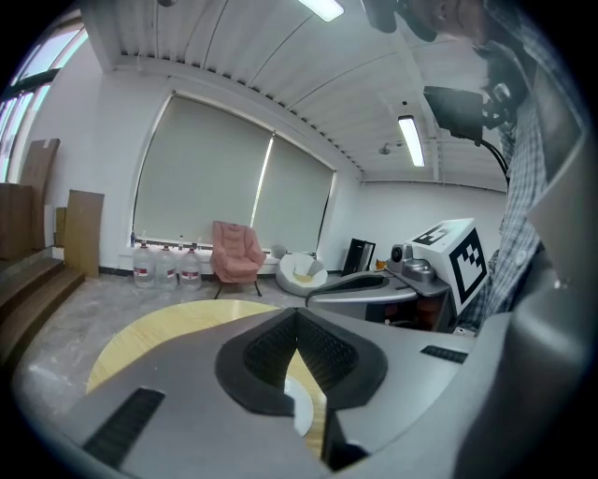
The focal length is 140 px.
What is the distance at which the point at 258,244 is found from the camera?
188.6 cm

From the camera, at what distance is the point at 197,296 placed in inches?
54.54

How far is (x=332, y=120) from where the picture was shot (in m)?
1.842

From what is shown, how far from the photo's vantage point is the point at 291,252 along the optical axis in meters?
2.738

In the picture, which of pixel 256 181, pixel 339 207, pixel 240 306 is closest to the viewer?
pixel 240 306

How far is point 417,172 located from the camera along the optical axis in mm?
2388

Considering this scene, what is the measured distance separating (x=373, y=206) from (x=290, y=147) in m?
2.388

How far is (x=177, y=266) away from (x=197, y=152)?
1.470 metres

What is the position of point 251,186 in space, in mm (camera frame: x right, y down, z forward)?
(-679, -821, 2033)

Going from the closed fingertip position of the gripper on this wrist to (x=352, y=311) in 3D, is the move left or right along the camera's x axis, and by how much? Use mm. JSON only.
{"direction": "right", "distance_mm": 48}

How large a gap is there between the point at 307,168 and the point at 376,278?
2.815 metres

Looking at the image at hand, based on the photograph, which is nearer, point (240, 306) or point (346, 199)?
point (240, 306)

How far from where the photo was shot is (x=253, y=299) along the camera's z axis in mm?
1626

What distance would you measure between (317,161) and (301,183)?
676 millimetres

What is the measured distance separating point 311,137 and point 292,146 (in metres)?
0.369

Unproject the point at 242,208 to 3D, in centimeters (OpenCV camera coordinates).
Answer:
(-80.5, -48.1, 201.6)

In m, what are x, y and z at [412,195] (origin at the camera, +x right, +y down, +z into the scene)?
(2.614, -1.014, 2.563)

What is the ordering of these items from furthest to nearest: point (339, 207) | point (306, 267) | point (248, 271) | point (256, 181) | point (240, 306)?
point (339, 207) → point (306, 267) → point (256, 181) → point (248, 271) → point (240, 306)

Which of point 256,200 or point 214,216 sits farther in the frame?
point 256,200

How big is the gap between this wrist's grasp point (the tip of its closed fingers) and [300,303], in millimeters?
1854

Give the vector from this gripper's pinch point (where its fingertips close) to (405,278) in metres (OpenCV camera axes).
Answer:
(0.114, -0.011, 0.022)

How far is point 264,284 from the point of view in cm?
209.1

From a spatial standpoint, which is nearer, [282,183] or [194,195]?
[194,195]

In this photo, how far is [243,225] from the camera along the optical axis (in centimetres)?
200.7

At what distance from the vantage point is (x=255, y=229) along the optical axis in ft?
7.230

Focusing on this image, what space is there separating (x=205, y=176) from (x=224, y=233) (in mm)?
827

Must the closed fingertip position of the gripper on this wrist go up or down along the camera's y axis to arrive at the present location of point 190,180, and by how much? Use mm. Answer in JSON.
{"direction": "up", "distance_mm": 837}
